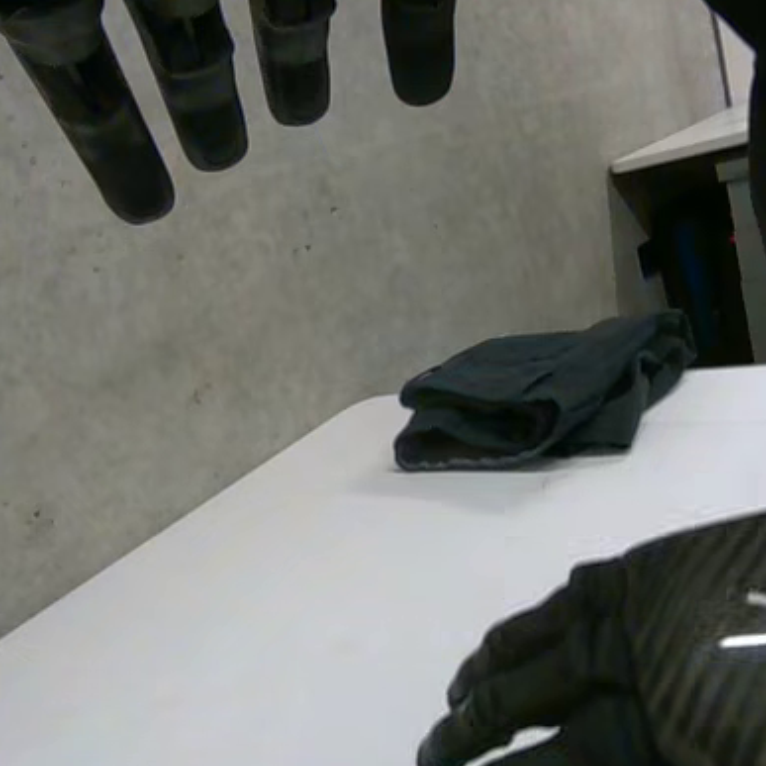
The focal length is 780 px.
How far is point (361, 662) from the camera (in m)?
0.47
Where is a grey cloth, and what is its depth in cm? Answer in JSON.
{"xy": [517, 398], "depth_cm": 64.2}
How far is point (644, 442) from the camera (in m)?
0.65
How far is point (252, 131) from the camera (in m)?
0.91
